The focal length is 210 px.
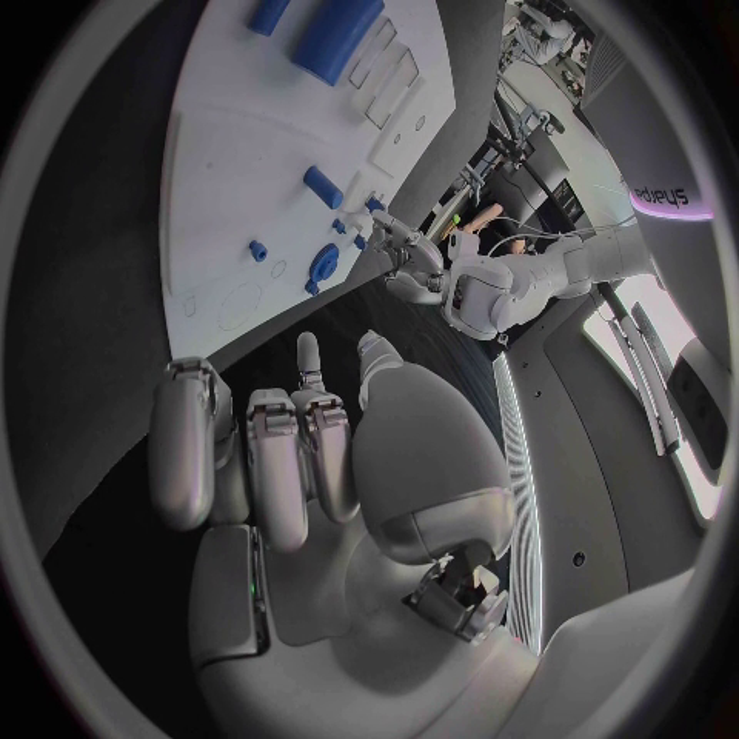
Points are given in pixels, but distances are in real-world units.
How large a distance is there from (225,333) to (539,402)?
92.14 inches

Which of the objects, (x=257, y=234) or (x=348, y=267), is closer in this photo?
(x=257, y=234)

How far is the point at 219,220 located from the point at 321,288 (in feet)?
0.94

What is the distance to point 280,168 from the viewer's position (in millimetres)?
124

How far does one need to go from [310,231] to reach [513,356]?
301.1 centimetres

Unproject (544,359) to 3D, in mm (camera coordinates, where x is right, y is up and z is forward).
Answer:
(2003, 88, 1803)

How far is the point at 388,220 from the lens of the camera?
265 millimetres

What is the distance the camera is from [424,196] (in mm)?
496

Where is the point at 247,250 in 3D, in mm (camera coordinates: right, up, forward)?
(-104, 85, 155)

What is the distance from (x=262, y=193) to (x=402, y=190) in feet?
1.15

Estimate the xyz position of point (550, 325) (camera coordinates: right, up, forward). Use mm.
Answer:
(2306, 436, 1944)

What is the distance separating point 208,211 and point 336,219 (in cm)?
19.6

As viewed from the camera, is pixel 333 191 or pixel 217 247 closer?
pixel 217 247

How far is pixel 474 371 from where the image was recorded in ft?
7.08

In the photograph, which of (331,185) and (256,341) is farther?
(256,341)

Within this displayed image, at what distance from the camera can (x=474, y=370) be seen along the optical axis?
2.18m

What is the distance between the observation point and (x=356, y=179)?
223 millimetres

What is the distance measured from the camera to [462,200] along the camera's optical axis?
1461mm

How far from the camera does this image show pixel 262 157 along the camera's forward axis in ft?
0.34

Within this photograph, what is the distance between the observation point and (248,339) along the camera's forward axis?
29.3cm

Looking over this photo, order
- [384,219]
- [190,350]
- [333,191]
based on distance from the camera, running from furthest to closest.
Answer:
[384,219]
[190,350]
[333,191]

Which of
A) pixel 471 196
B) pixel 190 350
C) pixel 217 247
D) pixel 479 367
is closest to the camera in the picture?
pixel 217 247

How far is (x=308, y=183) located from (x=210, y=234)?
0.298ft
